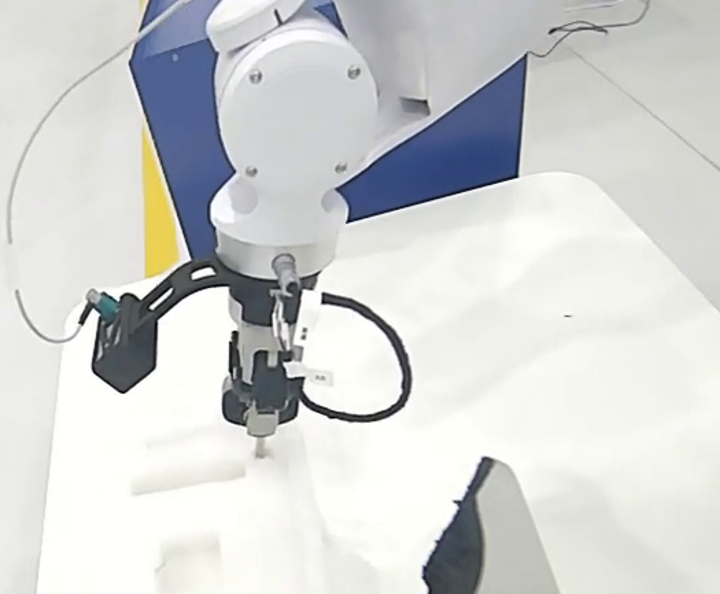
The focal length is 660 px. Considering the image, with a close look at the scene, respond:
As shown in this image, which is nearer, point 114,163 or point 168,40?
point 168,40

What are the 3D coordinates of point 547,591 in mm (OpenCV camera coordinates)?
(27, 41, 99)

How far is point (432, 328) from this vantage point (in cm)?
67.8

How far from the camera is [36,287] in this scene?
1877mm

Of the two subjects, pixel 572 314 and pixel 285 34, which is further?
pixel 572 314

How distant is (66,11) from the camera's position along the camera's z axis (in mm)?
3841

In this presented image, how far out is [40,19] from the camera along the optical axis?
3861 mm

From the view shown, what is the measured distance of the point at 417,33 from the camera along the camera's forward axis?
0.363 meters

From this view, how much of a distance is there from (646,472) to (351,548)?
21.4cm

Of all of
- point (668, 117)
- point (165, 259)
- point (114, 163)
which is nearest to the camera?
point (165, 259)

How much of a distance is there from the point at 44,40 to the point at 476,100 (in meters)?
3.528

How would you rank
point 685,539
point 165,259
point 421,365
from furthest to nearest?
point 165,259 > point 421,365 > point 685,539

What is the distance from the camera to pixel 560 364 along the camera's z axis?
24.67 inches

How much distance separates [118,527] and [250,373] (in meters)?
0.176

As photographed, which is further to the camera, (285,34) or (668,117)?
(668,117)

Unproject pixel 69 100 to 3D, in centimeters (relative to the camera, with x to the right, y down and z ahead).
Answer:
(-126.6, -91.2, 290.7)

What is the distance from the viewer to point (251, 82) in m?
0.327

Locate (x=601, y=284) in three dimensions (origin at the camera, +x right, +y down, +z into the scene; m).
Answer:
(0.210, -0.006, 0.699)

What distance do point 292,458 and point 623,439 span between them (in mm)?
244

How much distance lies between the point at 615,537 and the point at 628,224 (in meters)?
0.362

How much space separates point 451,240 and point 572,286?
0.134 metres

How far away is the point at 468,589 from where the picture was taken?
9.9 cm

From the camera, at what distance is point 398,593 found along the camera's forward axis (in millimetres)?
463
